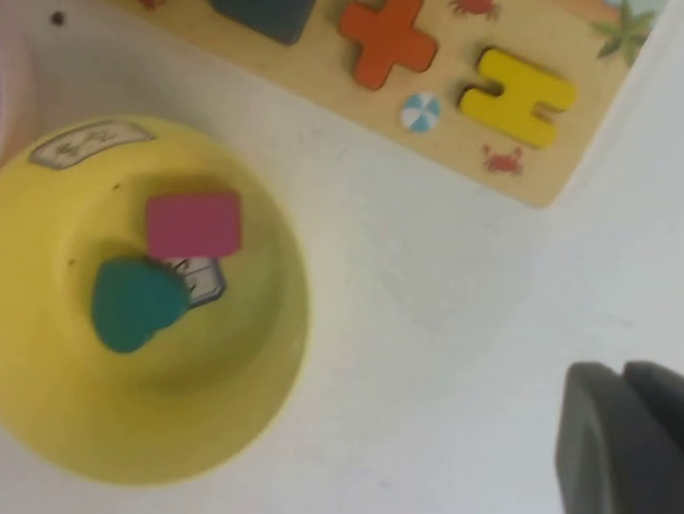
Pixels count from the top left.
Is point column 274, row 319 at less than 15 cm from the camera? Answer yes or no.
Answer: No.
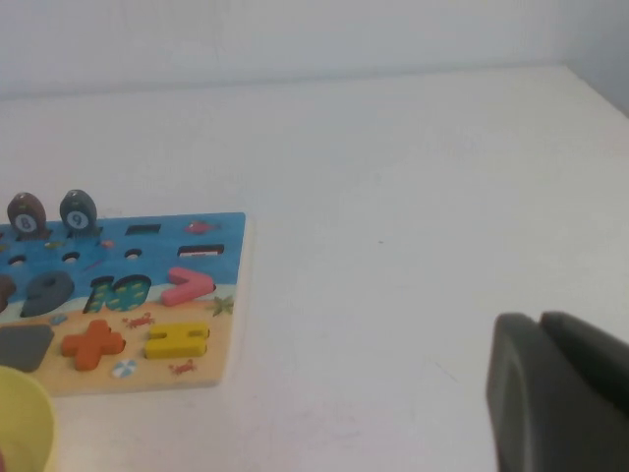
Is point column 412, row 20 at less than 40 cm from the camera? Answer yes or no.
Answer: No.
